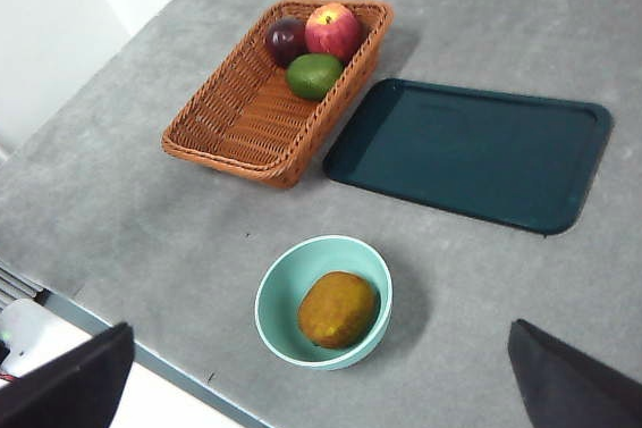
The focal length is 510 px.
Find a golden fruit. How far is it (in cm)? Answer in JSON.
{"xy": [337, 309], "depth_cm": 42.5}
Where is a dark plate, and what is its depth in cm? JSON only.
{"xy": [471, 150], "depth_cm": 53.2}
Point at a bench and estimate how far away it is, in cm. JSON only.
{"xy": [154, 228], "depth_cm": 61.3}
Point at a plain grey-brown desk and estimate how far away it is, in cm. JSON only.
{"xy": [493, 11], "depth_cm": 65.6}
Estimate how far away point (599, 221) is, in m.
0.45
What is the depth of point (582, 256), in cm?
43.5
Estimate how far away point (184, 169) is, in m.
0.66
